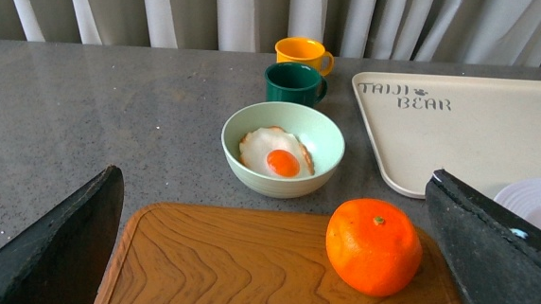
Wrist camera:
- What move in the gripper's own frame would carry the fingertips to the orange? Tell me briefly.
- Shift 9.0 cm right, 16.0 cm down and 10.7 cm forward.
